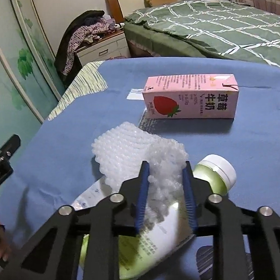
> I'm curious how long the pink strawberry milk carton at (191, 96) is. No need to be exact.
0.12 meters
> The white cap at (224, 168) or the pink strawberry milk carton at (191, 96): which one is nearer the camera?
The white cap
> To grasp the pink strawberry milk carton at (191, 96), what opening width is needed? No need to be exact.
0.06 meters
